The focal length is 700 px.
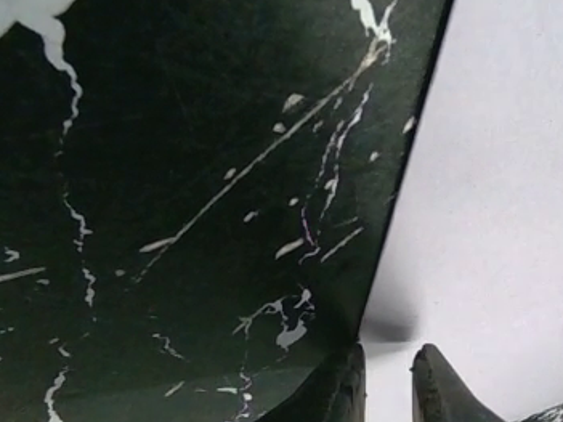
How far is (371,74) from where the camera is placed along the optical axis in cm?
8.8

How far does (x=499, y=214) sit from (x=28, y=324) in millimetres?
79

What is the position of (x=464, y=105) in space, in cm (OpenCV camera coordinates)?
(2.6, -1.5, 9.7)

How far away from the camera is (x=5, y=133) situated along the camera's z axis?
78 mm

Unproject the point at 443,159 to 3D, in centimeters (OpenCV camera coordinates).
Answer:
(2.5, -0.8, 10.5)

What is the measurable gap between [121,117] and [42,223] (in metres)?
0.018

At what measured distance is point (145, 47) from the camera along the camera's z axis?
0.075 m

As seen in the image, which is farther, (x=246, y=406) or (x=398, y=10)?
(x=246, y=406)

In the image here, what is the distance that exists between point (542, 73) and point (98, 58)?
6.0cm

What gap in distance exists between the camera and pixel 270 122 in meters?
0.089

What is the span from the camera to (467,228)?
0.401 ft

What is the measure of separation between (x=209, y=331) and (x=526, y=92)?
6.5 cm

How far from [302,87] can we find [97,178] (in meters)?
0.027

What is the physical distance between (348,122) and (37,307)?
0.050m

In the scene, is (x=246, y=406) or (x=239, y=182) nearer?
(x=239, y=182)

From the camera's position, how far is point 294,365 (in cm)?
14.3

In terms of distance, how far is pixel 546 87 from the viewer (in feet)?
0.326

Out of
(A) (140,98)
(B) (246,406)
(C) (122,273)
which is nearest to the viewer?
(A) (140,98)

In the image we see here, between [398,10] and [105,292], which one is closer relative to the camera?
[398,10]

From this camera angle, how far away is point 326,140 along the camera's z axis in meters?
0.094

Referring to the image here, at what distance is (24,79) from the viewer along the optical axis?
0.241 feet

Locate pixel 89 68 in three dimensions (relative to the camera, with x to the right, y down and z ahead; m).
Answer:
(-0.019, -0.014, 0.075)

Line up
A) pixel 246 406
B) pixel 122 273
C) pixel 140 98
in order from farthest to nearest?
pixel 246 406 → pixel 122 273 → pixel 140 98
